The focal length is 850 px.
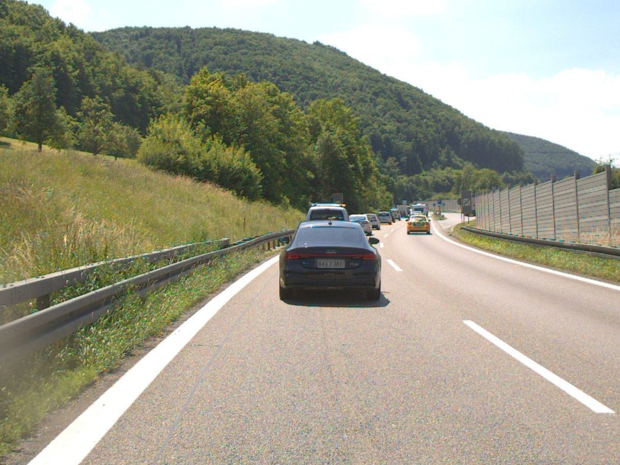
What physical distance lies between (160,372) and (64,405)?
5.48 feet

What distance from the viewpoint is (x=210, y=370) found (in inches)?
334

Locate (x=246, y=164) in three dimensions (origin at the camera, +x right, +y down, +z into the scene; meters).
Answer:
(-5.95, -6.05, 79.61)

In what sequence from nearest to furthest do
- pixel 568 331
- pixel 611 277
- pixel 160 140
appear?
pixel 568 331 < pixel 611 277 < pixel 160 140

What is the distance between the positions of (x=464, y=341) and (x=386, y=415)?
4355 mm

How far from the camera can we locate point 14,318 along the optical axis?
770cm

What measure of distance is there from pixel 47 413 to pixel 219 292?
10.7 m

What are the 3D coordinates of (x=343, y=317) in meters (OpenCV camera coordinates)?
(0.51, 1.23, 13.05)

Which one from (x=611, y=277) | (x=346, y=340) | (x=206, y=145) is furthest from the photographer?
(x=206, y=145)

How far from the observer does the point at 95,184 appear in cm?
3592

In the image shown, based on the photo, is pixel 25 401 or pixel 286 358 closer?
pixel 25 401

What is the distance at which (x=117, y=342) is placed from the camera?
8.62 metres

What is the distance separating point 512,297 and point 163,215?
2354 cm

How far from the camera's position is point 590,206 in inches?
1228

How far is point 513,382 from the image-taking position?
26.4ft

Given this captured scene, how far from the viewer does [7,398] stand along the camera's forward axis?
5.95 meters

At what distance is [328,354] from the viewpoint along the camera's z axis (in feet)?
31.5

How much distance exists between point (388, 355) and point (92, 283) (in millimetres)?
3376

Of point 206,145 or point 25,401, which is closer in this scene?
point 25,401

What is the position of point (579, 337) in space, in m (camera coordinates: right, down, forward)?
(3.48, 1.29, 11.06)

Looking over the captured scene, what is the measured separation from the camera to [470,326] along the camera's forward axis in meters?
12.0

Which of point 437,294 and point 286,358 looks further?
point 437,294

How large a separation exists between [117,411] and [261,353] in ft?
9.85
